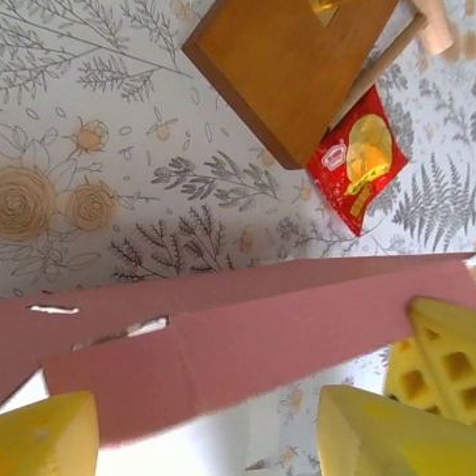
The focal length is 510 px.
Prompt: If the gripper's fingertips can go 400 millimeters, is the red-yellow snack packet too far away to reach in a straight line?
Response: No

Prompt: For the gripper to reach the brown wooden board at (283, 68), is the correct image-space direction down or up?
Response: Up

Prompt: Which direction, right or left, takes the gripper closer to the brown wooden board at (283, 68)?
Response: Right

